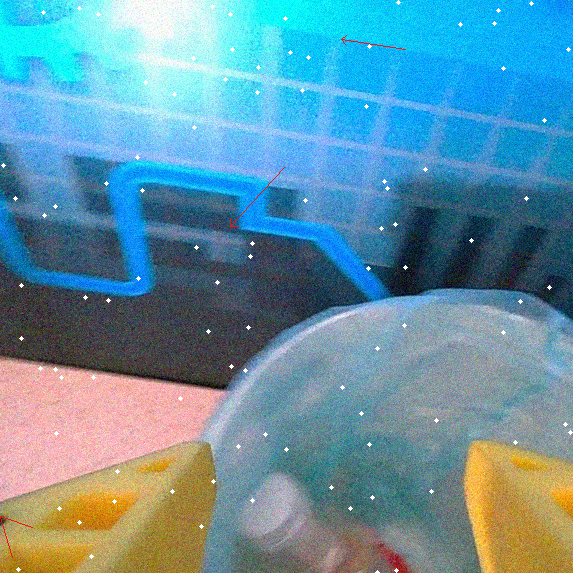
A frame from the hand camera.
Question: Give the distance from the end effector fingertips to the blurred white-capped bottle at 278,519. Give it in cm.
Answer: 17.2 cm

